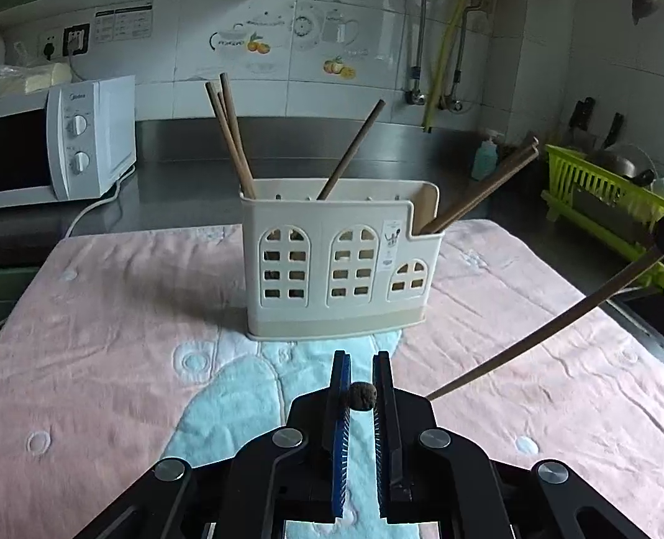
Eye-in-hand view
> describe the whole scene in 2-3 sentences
A black gripper points at a pale slotted utensil holder with several wooden chopsticks in it, sitting on a pink and blue quilted cloth. Another thin stick slants in from the right. Behind are a metal counter, a tiled wall, a white microwave on the left and a green dish rack on the right.
> Pick the farther one: the point at (169, 4) or the chopstick located at (361, 397). Return JSON.
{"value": "point at (169, 4)"}
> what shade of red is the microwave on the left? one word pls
White
> What's the z-distance of the point at (573, 297) from the camera, in m? Return JSON.
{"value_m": 0.481}
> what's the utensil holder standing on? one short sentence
It's standing on a pink and light blue quilted cloth.
